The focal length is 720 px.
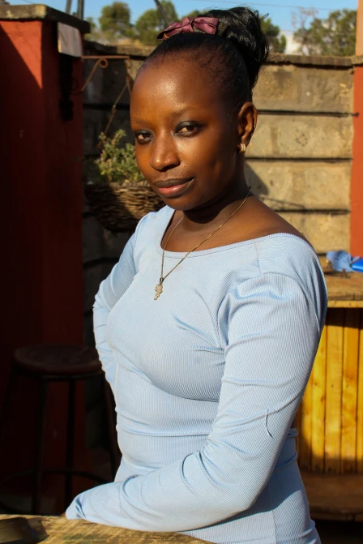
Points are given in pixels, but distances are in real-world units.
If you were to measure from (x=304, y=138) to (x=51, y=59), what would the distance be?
6.78 feet

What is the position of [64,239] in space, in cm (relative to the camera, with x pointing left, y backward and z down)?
(62, -380, -17)

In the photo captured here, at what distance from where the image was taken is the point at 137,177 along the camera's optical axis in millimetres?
3638

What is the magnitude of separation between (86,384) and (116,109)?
171 cm

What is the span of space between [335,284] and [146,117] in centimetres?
254

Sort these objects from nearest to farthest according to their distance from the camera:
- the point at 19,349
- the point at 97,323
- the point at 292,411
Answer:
the point at 292,411, the point at 97,323, the point at 19,349

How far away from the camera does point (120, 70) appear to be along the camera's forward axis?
14.5 ft

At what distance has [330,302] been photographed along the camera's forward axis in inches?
132

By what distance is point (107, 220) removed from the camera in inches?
145

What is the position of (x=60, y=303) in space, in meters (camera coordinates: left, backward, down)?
(0.64, -3.77, 0.17)

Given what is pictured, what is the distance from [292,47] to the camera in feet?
87.5

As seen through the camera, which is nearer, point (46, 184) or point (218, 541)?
point (218, 541)

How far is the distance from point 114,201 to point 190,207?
2.36 m

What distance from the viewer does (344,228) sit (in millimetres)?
5073

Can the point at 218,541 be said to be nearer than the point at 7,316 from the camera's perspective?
Yes

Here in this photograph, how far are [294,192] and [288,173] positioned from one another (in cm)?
14

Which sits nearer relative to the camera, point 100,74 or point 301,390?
point 301,390

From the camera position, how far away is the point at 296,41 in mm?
26755

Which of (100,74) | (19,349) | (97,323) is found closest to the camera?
(97,323)

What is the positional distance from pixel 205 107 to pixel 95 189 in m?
2.50

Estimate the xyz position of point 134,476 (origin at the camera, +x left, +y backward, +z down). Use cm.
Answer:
(9, -133, 38)

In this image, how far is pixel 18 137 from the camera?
3.49 meters

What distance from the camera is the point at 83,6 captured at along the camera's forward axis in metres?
4.65
